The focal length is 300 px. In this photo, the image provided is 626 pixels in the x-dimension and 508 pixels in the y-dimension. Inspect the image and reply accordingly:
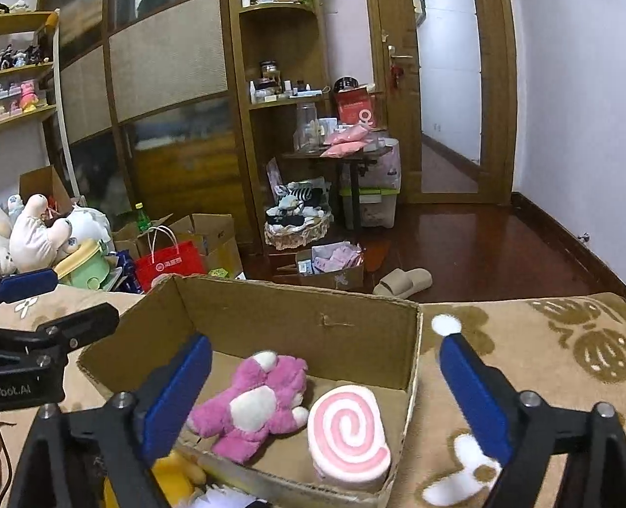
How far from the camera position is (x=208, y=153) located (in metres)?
1.309

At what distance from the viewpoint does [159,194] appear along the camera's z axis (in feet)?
4.723

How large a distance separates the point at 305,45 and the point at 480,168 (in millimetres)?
1282

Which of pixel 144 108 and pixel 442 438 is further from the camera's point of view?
pixel 144 108

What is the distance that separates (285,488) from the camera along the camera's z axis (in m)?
0.115

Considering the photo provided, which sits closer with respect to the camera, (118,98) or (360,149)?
(360,149)

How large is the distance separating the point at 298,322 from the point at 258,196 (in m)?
1.109

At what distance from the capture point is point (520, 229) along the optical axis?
146.9 cm

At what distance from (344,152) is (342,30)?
1.006m

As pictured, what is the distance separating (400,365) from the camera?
24.1cm

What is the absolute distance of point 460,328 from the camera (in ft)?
1.010

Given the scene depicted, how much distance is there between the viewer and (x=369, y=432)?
17.5cm

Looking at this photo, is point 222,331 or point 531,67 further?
point 531,67

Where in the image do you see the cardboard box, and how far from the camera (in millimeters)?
(288, 320), 260 millimeters

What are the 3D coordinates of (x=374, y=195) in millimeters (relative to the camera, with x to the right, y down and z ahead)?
(295, -281, 1426)

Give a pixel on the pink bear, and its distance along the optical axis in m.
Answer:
(254, 406), 0.216 m

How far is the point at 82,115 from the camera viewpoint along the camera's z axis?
1.177 meters

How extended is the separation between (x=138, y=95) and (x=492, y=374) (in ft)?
5.134

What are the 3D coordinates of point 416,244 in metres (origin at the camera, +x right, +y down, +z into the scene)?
(0.506, -0.045, 1.433)
